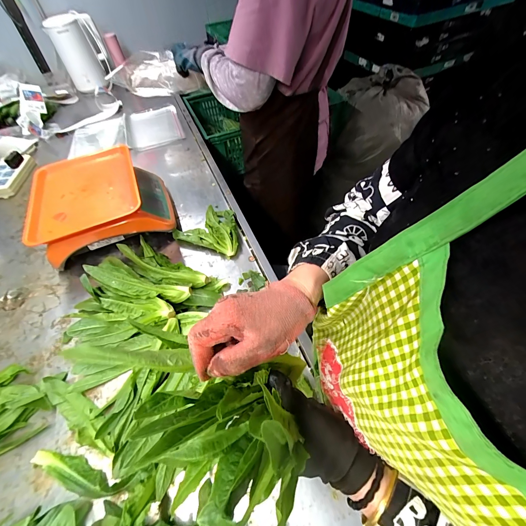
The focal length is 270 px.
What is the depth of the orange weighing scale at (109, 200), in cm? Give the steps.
Edges: (22, 241), (168, 190)
Actual size ≈ 38.3 cm
Apparent size = √((168 − 22)² + (241 − 190)²) = 155 px
Distance = focal length × actual size ÷ apparent size = 270 × 38.3 ÷ 155 = 66.7 cm
